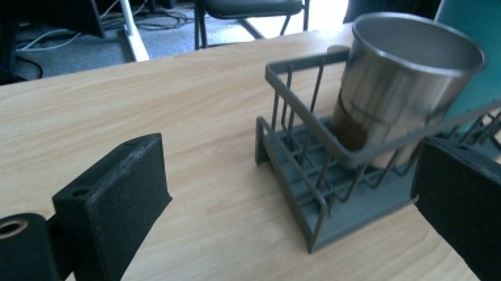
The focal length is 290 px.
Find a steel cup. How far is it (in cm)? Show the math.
Position in the image: (397, 89)
Opposite edges: (343, 74), (455, 99)
Apparent size = sqrt((455 - 343)^2 + (99 - 74)^2) = 115 px
Physical size ≈ 6.5 cm
Depth = focal length * physical size / apparent size = 290 * 6.5 / 115 = 16.4 cm
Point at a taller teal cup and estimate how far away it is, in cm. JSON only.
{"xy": [489, 42], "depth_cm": 18.0}
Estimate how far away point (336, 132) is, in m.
0.208
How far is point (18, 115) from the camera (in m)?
0.286
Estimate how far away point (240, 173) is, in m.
0.253
